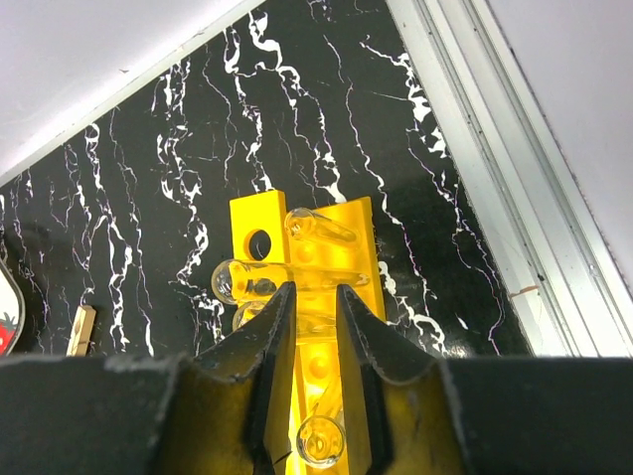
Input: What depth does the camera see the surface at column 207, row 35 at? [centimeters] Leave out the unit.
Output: 42.3
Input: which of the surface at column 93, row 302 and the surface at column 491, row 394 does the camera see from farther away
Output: surface at column 93, row 302
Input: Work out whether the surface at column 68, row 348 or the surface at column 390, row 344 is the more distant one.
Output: surface at column 68, row 348
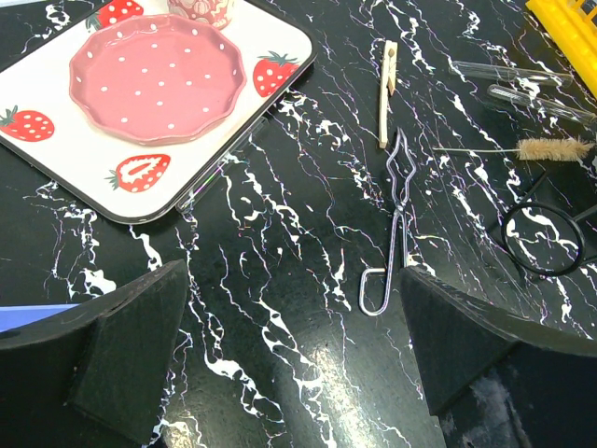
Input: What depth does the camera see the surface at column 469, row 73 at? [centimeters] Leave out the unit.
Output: 51.5
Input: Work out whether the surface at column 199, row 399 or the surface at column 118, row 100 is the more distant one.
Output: surface at column 118, row 100
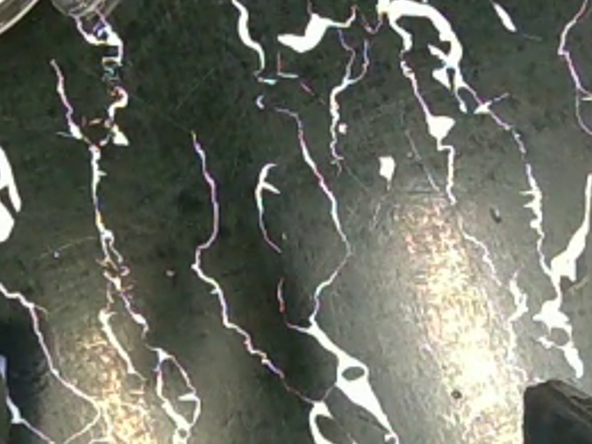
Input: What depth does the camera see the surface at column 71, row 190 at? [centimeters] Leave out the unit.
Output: 27.7
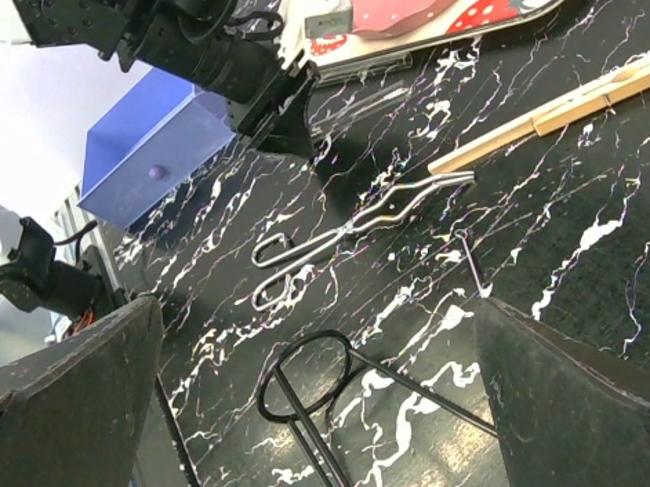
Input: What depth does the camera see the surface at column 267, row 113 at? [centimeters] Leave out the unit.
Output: 48.6
